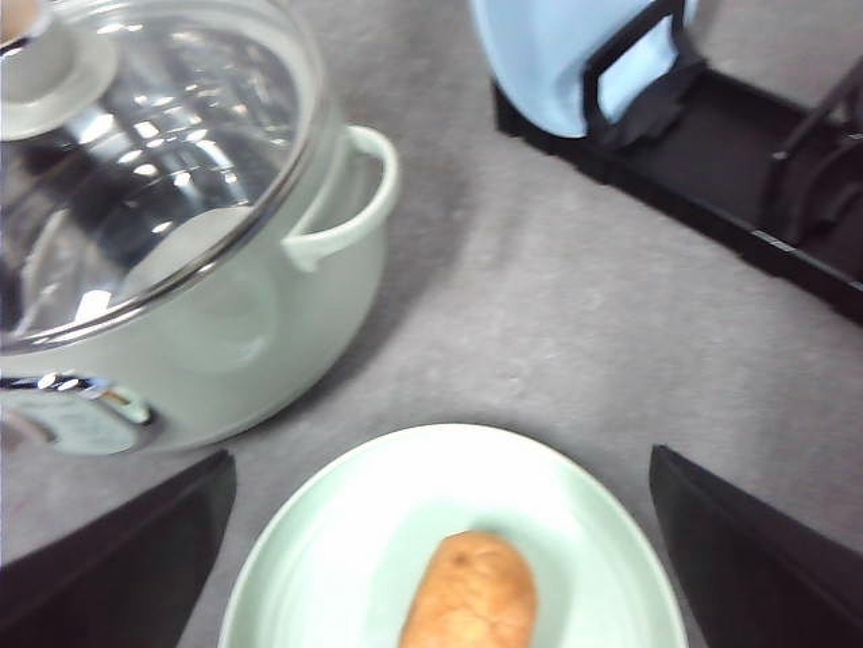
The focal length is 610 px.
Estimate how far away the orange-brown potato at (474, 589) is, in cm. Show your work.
Actual size ~ 4.8 cm
Edges: (418, 589), (534, 589)
Apparent size = 534 - 418 = 116 px
Distance = focal length * actual size / apparent size = 610 * 4.8 / 116 = 25.2 cm
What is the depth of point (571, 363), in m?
0.349
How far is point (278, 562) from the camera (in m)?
0.299
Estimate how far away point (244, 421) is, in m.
0.319
